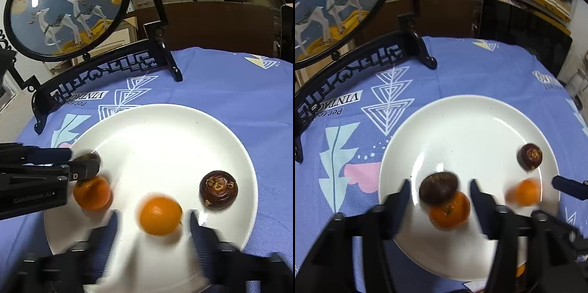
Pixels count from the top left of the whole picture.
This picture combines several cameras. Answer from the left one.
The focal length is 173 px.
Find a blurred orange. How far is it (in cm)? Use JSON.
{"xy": [160, 216], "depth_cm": 13.3}
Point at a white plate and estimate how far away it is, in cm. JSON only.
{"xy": [167, 136], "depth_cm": 23.8}
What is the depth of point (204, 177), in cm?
17.5
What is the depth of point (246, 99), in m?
0.26
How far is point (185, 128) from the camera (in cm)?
23.1
